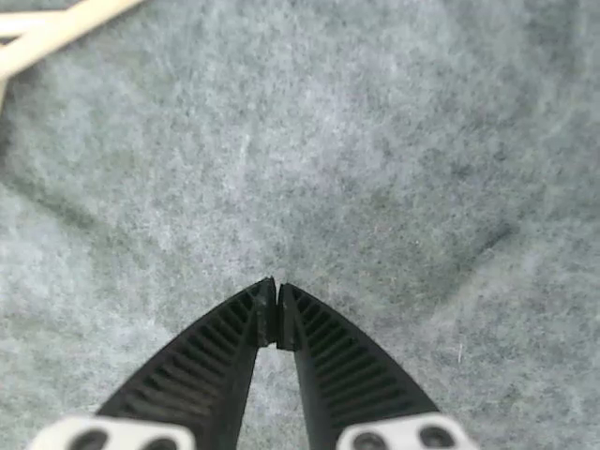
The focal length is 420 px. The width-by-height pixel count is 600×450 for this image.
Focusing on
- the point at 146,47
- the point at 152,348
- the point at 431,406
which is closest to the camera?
the point at 431,406

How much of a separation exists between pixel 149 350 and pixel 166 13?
100 millimetres

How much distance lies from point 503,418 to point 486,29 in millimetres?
123

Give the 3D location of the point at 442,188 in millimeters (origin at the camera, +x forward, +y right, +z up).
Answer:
(124, 39, 11)

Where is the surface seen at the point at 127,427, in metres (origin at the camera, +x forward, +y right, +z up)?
(0.070, -0.030, -0.033)

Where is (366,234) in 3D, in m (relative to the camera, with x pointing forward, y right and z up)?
(0.127, 0.017, -0.003)

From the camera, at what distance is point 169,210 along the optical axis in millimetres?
125

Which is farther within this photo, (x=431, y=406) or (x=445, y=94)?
(x=445, y=94)

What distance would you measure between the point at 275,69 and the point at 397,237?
60mm

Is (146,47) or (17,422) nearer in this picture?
(146,47)

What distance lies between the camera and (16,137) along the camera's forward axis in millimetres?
119

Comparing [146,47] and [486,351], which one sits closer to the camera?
[146,47]

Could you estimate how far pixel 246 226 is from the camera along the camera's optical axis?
4.98 inches

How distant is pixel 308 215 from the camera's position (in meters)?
0.126

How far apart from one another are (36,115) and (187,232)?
52 mm

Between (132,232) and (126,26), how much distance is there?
57 millimetres

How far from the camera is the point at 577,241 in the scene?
0.419ft

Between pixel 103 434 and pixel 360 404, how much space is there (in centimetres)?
4.6

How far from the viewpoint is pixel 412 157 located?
0.400 ft

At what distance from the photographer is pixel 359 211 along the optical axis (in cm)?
12.6

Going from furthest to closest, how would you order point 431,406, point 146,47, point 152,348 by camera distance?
1. point 152,348
2. point 146,47
3. point 431,406

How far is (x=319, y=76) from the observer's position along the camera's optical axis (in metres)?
0.116

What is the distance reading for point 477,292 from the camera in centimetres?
13.2
